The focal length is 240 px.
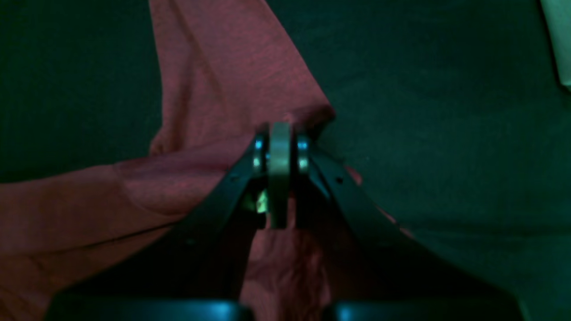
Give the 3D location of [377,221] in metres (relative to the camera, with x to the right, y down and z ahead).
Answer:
(0.024, 0.016, 0.065)

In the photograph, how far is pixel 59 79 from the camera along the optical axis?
0.218 m

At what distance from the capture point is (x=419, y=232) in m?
0.193

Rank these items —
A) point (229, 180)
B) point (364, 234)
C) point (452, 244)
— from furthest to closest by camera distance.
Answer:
point (452, 244) → point (229, 180) → point (364, 234)

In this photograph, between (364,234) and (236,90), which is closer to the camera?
(364,234)

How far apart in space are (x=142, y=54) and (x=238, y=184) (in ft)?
0.662

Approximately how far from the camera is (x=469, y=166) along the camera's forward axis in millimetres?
193

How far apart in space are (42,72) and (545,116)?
0.432 m

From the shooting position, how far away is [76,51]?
0.218 m

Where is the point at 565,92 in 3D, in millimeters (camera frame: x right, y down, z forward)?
(223, -54, 190)

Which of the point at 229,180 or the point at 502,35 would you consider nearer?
the point at 229,180

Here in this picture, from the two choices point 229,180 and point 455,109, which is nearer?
point 229,180

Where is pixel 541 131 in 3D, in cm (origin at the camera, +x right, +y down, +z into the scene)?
(20.2, -2.3, 19.0)

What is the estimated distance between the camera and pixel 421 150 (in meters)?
0.195

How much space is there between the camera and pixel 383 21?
7.95 inches

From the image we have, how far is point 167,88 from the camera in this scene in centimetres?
21.0

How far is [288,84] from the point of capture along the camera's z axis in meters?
0.201

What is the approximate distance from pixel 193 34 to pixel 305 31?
96mm

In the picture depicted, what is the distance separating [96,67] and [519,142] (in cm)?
36.1

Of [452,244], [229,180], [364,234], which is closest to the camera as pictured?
[364,234]

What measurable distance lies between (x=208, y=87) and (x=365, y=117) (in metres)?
0.133

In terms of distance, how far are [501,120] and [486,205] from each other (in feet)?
0.226

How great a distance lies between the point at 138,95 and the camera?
0.697ft
